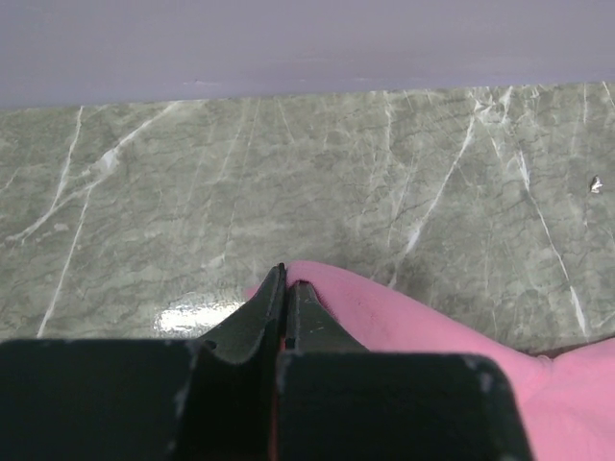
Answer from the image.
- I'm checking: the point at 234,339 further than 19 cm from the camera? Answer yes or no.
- no
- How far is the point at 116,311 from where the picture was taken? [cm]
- Depth: 24.4 cm.
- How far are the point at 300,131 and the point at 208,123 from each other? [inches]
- Estimated: 2.7 in.
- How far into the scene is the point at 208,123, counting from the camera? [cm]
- Roughly 27.4 cm from the viewpoint.
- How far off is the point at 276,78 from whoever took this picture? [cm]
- About 28.2 cm from the camera.
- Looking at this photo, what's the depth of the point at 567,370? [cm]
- About 25.5 cm from the camera.
